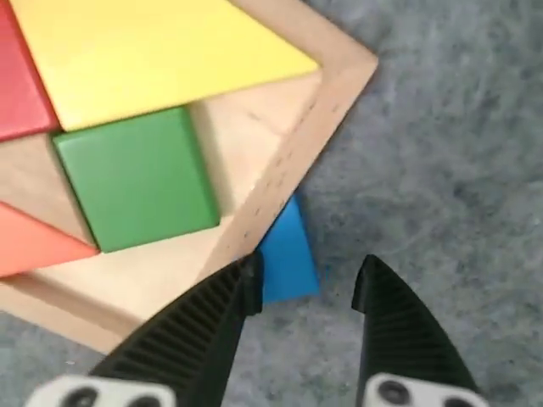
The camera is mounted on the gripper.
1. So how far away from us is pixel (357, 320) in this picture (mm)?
The depth is 135 mm.
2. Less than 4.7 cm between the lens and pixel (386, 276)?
nope
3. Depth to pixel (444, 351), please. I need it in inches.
It's about 3.3 in away.
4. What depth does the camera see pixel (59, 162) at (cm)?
Estimated at 10.5 cm.
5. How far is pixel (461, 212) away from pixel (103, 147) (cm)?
My estimate is 10.7 cm.
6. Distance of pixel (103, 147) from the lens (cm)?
Roughly 10.2 cm from the viewpoint.
